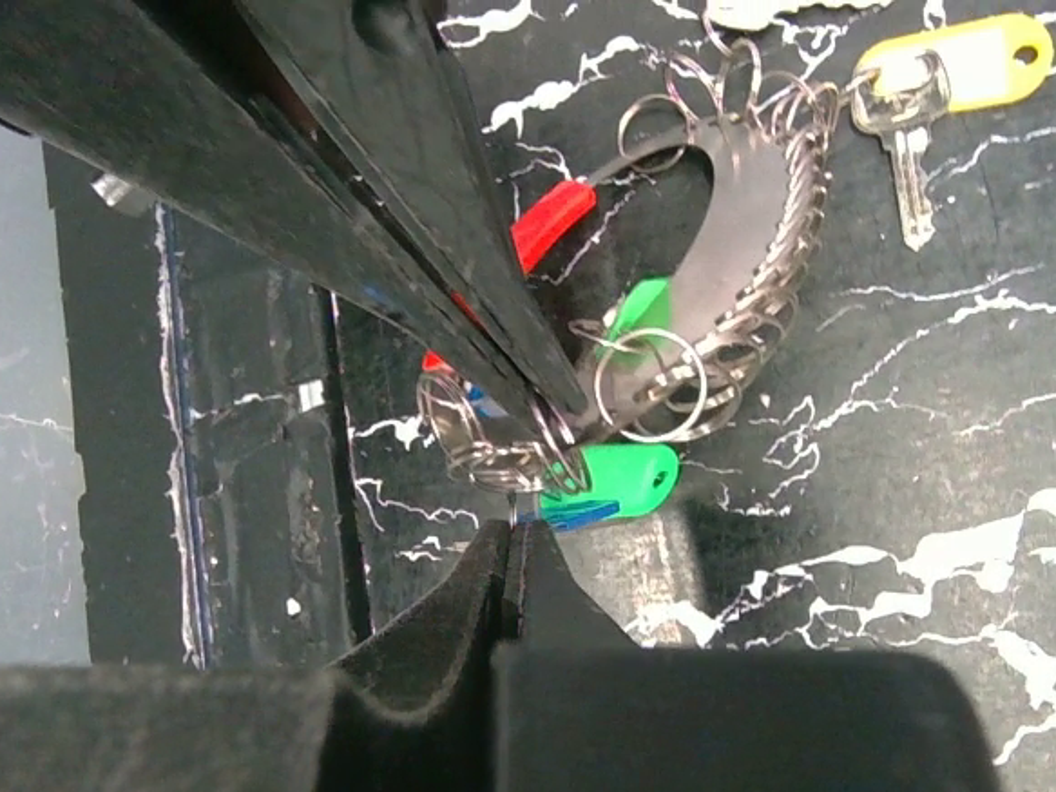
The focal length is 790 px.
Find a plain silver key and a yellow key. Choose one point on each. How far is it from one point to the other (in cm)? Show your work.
Plain silver key: at (901, 95), depth ≈ 21.5 cm
Yellow key: at (991, 49), depth ≈ 20.8 cm
Gap in the image plane ≈ 2.4 cm
Depth gap = 21.5 - 20.8 = 0.7 cm
Distance = √(gap in the image plane² + depth gap²) = √(2.4² + 0.7²) = 2.5 cm
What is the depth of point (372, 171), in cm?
10.9
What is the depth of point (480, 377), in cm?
13.9
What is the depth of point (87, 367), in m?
0.314
